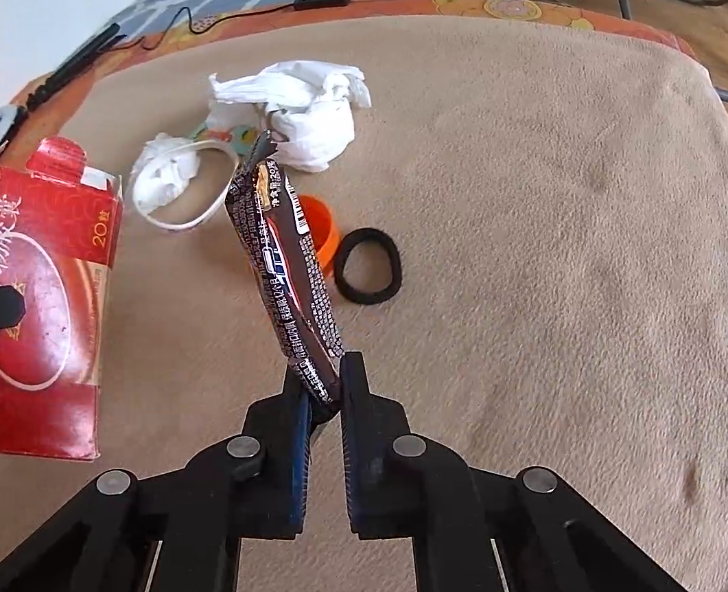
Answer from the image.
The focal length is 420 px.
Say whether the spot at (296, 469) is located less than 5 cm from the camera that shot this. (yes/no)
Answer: No
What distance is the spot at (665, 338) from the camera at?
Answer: 16 cm
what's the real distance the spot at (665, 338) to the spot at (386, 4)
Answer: 40 cm
